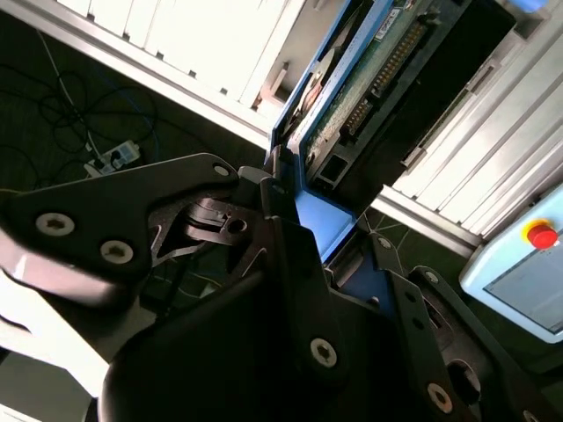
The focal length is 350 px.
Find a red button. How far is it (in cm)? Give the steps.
Pixel: (542, 236)
Edge pixels: (533, 245), (550, 228)
Apparent span = sqrt((550 - 533)^2 + (245 - 228)^2) = 24 px
Actual span: about 2.8 cm
Distance = focal length * actual span / apparent span = 350 * 2.8 / 24 = 40.8 cm
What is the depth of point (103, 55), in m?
0.387
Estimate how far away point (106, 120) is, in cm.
129.0
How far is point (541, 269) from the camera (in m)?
0.466
